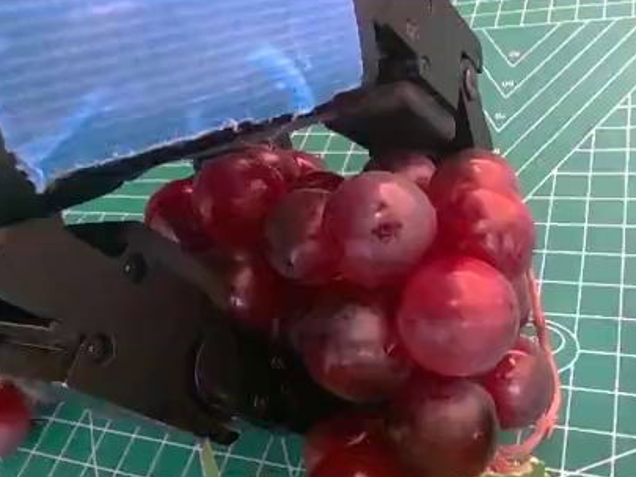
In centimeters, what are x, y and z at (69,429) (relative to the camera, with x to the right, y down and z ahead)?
(-6.6, 5.1, 16.8)

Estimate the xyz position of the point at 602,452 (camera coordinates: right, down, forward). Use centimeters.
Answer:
(5.8, 4.3, 11.8)

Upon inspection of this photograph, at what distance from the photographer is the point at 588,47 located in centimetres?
20.8

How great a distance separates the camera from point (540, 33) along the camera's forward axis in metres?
0.22

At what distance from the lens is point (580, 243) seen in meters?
0.15

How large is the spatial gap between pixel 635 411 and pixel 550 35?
148 mm

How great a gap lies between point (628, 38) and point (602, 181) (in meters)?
0.07

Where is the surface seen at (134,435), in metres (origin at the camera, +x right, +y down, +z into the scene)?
(-0.047, 0.051, 0.159)

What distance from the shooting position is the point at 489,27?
9.22 inches

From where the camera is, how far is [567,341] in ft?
0.45

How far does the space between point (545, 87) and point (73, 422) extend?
0.18 m

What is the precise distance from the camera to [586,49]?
20.7 centimetres

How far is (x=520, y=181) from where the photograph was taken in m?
0.18

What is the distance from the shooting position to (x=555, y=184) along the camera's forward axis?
17.1 cm

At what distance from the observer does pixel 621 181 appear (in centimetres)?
16.4
